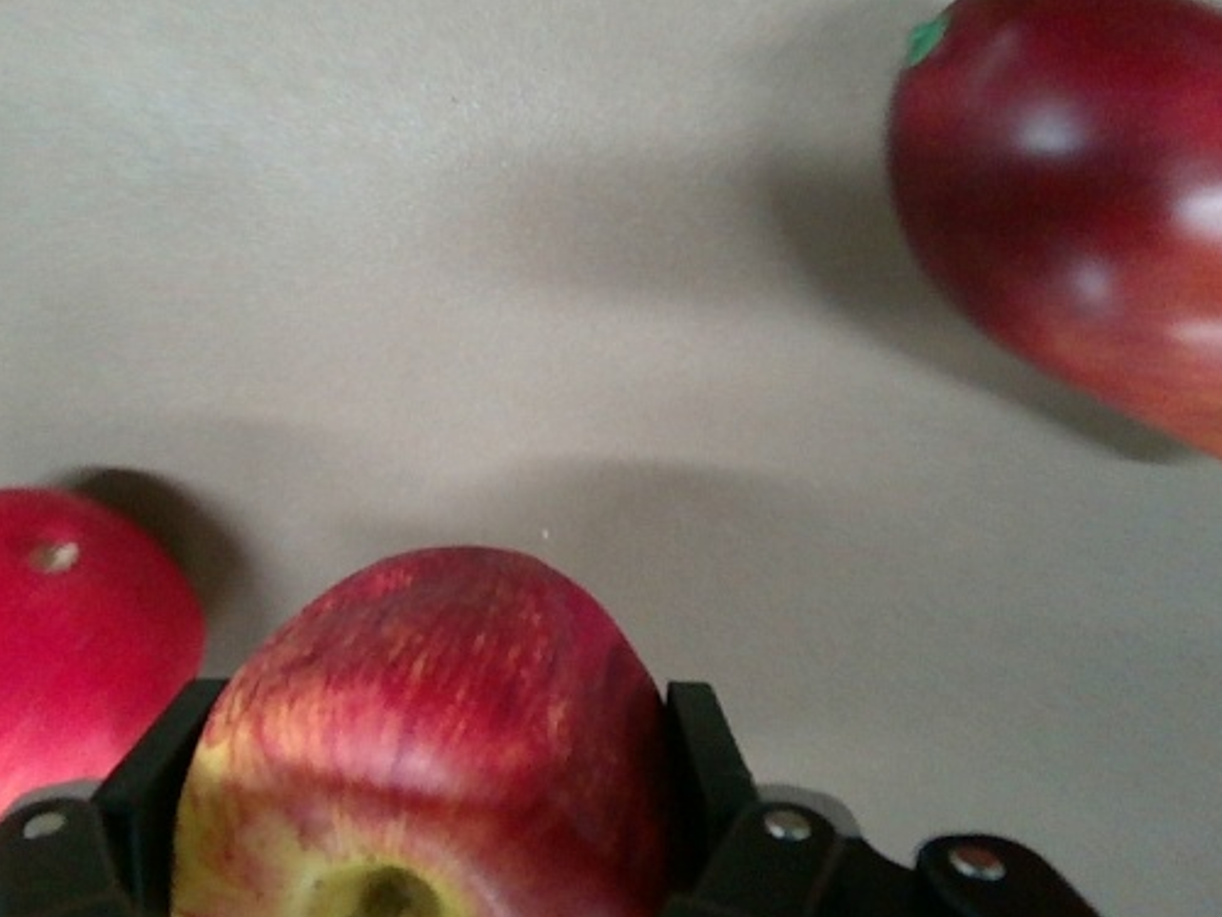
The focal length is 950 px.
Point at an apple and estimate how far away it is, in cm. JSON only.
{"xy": [426, 786], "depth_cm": 11.2}
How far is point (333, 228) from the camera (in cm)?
21.8
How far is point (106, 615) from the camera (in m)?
0.192
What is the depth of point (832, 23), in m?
0.196
